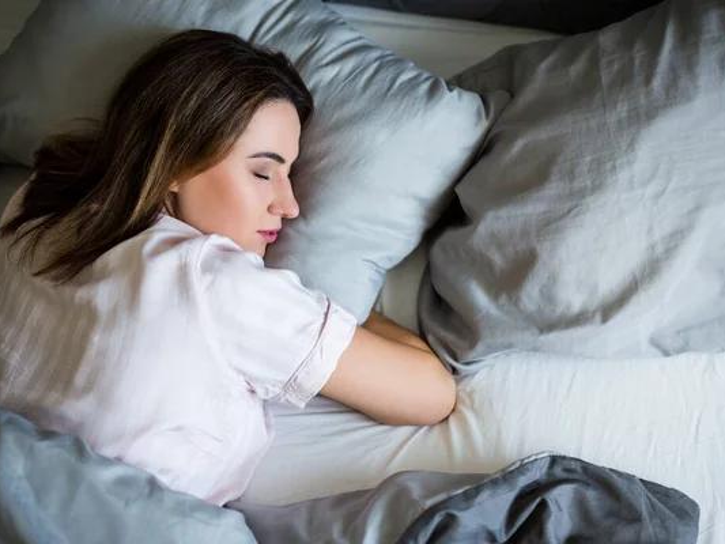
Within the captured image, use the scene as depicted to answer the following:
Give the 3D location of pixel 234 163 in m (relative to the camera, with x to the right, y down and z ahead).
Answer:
(-0.16, -0.14, 0.96)

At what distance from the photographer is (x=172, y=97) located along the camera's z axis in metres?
0.98

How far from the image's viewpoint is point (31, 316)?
95cm

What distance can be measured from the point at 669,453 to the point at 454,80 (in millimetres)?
651

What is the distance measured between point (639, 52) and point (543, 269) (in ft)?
1.00

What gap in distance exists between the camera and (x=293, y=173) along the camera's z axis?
3.60 ft

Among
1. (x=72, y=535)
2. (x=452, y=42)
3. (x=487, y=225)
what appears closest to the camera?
(x=72, y=535)

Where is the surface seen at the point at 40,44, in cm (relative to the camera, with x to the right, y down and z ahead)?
(-51, -36, 119)

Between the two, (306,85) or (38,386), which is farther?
(306,85)

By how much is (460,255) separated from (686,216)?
30cm

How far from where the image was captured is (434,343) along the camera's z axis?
1075mm

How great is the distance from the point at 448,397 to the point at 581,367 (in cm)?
19

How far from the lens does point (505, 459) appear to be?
987mm

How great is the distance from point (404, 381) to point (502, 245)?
22 cm

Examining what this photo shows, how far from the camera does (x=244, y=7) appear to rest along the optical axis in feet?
3.76

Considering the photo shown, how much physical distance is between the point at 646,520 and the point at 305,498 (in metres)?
0.43

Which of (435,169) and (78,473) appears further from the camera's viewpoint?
(435,169)

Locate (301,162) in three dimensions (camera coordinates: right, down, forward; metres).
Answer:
(-0.09, -0.16, 1.09)

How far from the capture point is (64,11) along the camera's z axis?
46.3 inches

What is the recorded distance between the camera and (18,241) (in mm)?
1023

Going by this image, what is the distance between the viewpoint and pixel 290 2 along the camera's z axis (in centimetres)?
116

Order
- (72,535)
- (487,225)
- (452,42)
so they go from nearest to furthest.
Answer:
(72,535), (487,225), (452,42)
